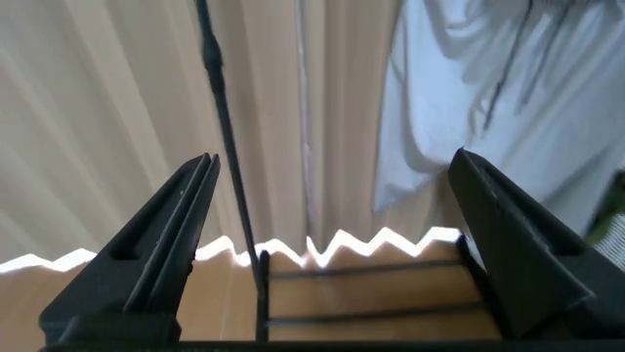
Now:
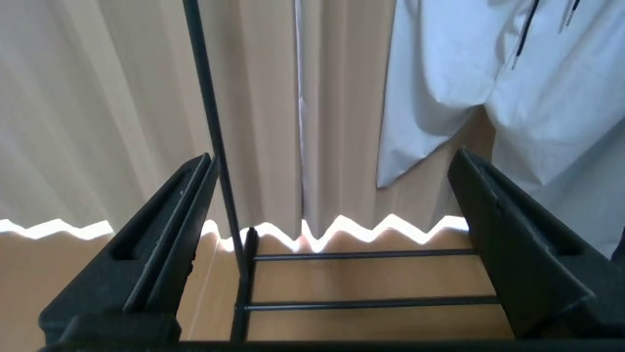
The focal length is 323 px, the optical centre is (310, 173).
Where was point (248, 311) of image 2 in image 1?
[267, 326]
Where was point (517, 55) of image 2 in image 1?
[484, 127]
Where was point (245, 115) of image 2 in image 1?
[256, 158]
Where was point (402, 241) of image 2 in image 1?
[397, 254]
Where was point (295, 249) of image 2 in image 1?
[303, 265]
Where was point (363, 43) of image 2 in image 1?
[358, 99]
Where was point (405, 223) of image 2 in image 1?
[398, 236]
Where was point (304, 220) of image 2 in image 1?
[308, 237]
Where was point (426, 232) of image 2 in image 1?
[416, 244]
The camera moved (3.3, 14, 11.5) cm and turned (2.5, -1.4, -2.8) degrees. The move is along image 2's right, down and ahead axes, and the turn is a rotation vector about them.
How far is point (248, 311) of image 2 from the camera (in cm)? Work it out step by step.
Same point in image 1: (267, 326)
Lens distortion: small
Without the rotation = (267, 326) rotated by (-2.5, 1.4, 2.8) degrees = (266, 341)
Disparity in y = 341 - 311 = 30 px
Pixels from centre = 341 - 173 = 168 px
Depth = (focal length × move down - pixels from centre × move ahead) / disparity = (323 × 14 - 168 × 11.5) / 30 = (4522 - 1932) / 30 = 2590 / 30 = 86.3 cm
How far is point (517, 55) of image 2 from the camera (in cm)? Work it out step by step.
Same point in image 1: (484, 127)
Lens distortion: small
Without the rotation = (484, 127) rotated by (-2.5, 1.4, 2.8) degrees = (495, 150)
Disparity in y = 150 - 55 = 95 px
Pixels from centre = 150 - 173 = -23 px
Depth = (focal length × move down - pixels from centre × move ahead) / disparity = (323 × 14 - (-23) × 11.5) / 95 = (4522 - (-264.5)) / 95 = 4786.5 / 95 = 50.4 cm
